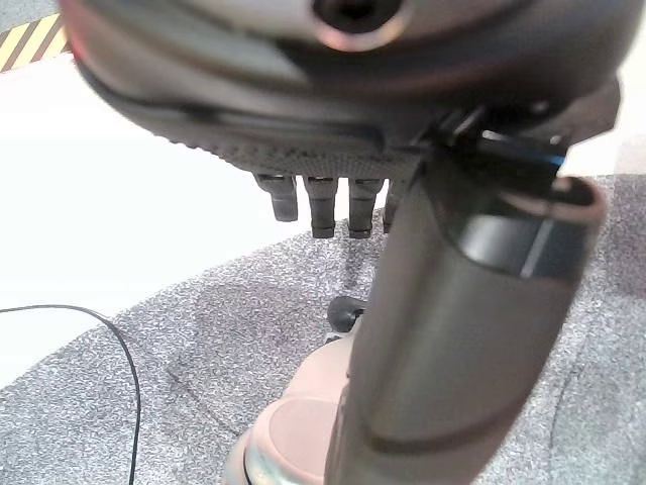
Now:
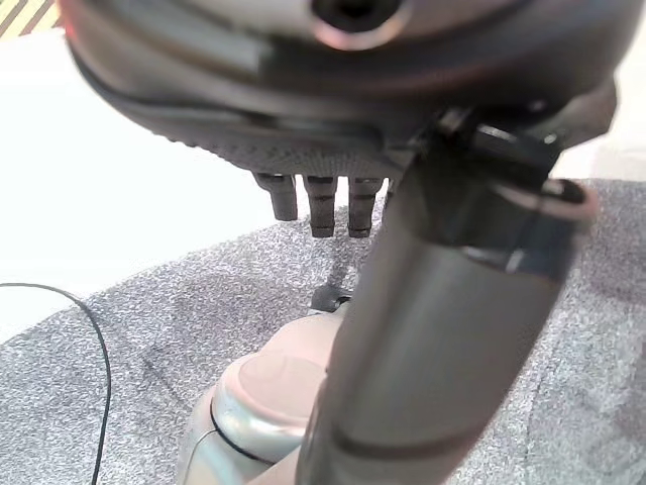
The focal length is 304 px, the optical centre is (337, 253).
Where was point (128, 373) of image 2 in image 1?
[156, 387]
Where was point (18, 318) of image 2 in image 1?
[51, 338]
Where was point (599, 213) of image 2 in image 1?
[623, 212]
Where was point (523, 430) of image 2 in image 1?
[546, 436]
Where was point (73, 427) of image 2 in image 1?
[108, 439]
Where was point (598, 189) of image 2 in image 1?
[623, 185]
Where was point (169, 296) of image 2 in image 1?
[190, 312]
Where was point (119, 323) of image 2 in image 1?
[145, 340]
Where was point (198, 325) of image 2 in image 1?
[219, 340]
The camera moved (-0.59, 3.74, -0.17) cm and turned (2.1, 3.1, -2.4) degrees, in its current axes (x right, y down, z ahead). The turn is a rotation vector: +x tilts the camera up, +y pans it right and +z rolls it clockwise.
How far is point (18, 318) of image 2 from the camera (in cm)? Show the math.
Same point in image 1: (51, 338)
Lens distortion: small
Corrected for the turn = (51, 338) rotated by (-2.1, -3.1, 2.4) degrees = (11, 342)
Disparity in y = 342 - 318 = 24 px
Pixels from centre = 342 - 253 = 89 px
Depth = (focal length * move down - pixels from centre * move ahead) / disparity = (304 * 3.74 - 89 * (-0.17)) / 24 = (1136.96 - (-15.13)) / 24 = 1152.09 / 24 = 48.0 cm
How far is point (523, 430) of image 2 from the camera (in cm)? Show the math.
Same point in image 1: (546, 436)
Lens distortion: small
Corrected for the turn = (546, 436) rotated by (-2.1, -3.1, 2.4) degrees = (519, 453)
Disparity in y = 453 - 430 = 23 px
Pixels from centre = 453 - 253 = 200 px
Depth = (focal length * move down - pixels from centre * move ahead) / disparity = (304 * 3.74 - 200 * (-0.17)) / 23 = (1136.96 - (-34)) / 23 = 1170.96 / 23 = 50.9 cm
